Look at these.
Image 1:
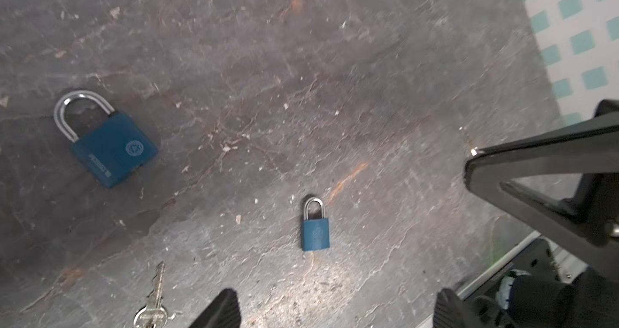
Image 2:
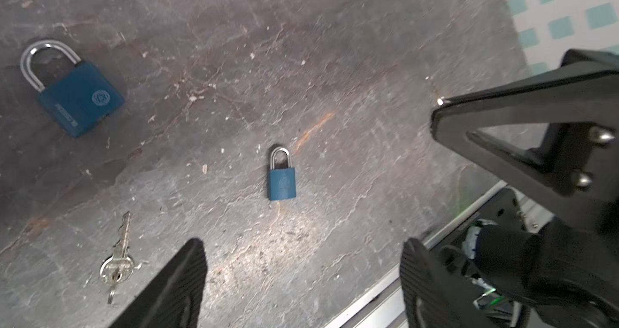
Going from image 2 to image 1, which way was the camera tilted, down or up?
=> up
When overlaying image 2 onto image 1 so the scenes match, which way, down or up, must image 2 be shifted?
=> down
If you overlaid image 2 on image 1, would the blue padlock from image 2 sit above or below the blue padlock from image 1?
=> above
